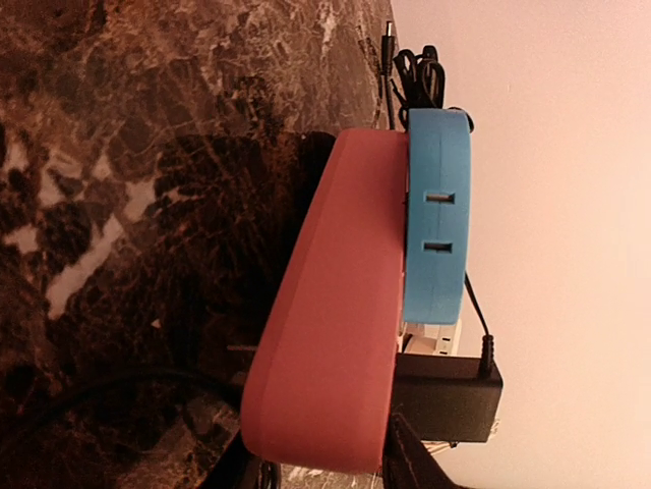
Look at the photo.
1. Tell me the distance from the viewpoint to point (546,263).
about 0.311 metres
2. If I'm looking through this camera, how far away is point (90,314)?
about 0.065 metres
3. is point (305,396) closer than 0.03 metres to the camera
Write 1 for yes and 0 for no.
0
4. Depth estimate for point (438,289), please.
about 0.093 metres
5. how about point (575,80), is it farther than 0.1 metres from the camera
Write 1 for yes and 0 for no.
1
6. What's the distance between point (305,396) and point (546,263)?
about 0.344 metres
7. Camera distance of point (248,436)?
about 0.066 metres
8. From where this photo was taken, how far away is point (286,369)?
about 0.071 metres
